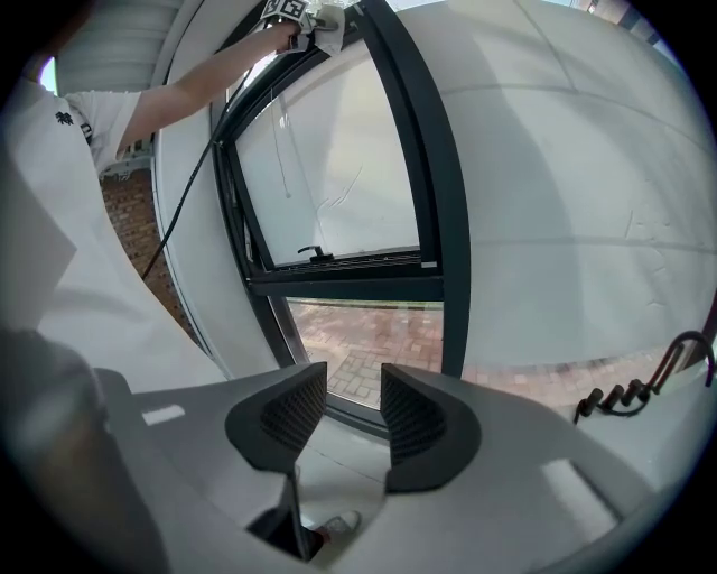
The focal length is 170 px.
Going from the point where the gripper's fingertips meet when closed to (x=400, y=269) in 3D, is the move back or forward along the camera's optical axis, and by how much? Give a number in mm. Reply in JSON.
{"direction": "forward", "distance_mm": 280}

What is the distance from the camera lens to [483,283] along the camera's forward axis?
1.175 feet

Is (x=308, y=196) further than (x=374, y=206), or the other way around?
(x=308, y=196)

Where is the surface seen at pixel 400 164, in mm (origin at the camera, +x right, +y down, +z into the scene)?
(118, -321, 390)

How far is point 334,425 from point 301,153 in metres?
1.342

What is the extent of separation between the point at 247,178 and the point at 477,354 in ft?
3.868

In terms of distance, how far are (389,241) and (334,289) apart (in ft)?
0.726

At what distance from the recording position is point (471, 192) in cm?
29.9

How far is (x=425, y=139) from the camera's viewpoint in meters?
0.241

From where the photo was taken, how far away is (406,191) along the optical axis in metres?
0.418

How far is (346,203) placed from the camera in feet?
1.679

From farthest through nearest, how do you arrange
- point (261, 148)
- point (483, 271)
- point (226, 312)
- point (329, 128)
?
point (226, 312)
point (261, 148)
point (329, 128)
point (483, 271)

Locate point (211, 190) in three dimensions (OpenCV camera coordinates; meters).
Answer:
(-0.682, -0.445, 0.592)

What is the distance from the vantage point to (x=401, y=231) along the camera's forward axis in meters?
0.474

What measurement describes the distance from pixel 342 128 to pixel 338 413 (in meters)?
1.258

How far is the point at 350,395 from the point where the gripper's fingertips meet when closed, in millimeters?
1315

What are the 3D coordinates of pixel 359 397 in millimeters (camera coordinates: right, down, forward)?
(22, 841, 1126)

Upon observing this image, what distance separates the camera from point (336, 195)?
1.685ft

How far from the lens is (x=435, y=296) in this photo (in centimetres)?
36.6

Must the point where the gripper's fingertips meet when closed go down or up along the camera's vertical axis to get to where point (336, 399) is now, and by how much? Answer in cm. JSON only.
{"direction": "down", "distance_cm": 61.6}

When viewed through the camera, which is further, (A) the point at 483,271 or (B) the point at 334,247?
(B) the point at 334,247

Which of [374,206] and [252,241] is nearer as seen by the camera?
[374,206]

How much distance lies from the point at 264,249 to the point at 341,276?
1.762 ft

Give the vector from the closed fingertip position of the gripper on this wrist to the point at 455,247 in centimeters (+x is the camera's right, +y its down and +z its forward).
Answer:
(19.7, -12.4, 18.7)

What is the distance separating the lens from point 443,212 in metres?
0.281

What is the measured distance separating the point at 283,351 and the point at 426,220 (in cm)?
99.1

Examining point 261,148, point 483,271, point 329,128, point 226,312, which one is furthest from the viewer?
point 226,312
